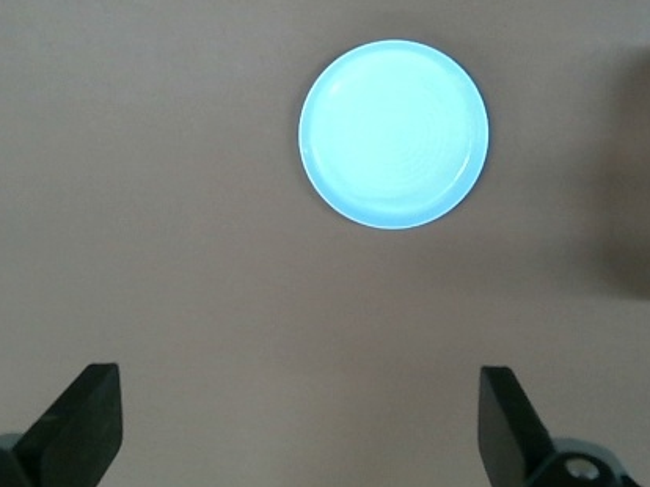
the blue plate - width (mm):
185
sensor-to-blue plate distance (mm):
607
